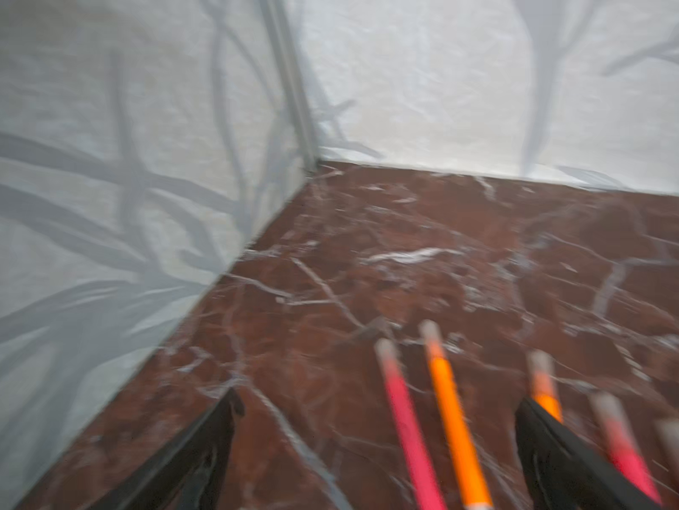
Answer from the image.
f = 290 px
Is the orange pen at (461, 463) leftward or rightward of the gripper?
right
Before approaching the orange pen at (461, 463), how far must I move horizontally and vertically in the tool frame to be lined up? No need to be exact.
6 centimeters right, 12 centimeters down
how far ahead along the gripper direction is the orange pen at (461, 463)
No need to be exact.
about 5 centimeters
